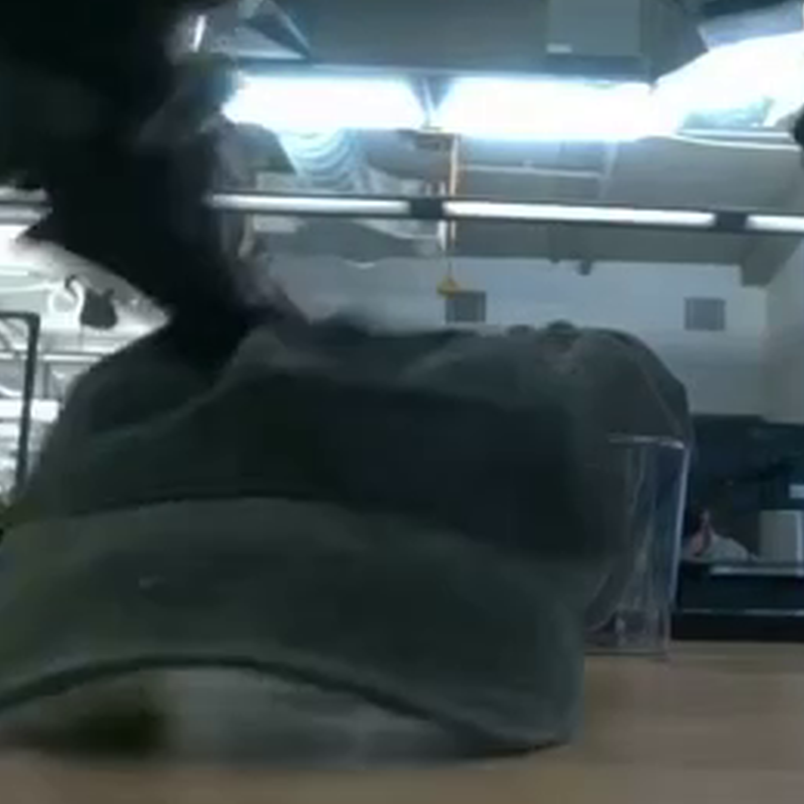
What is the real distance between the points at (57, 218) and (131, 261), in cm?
3.0
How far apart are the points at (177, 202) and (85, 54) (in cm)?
4.9
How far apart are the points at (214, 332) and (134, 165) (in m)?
0.07
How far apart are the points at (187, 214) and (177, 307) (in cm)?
3.1
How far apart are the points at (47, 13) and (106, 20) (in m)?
0.02
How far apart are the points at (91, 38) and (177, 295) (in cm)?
8.0
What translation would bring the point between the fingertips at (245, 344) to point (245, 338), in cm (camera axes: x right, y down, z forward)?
0.2, -0.1, -0.7
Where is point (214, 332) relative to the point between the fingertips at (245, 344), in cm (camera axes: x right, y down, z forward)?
-0.8, -0.3, -1.0
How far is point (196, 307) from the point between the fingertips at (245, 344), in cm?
2.3
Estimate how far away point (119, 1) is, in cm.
28.6
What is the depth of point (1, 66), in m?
0.23
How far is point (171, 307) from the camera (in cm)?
33.4
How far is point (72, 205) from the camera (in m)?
0.30
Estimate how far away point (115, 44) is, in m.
0.29
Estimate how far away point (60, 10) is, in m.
0.28
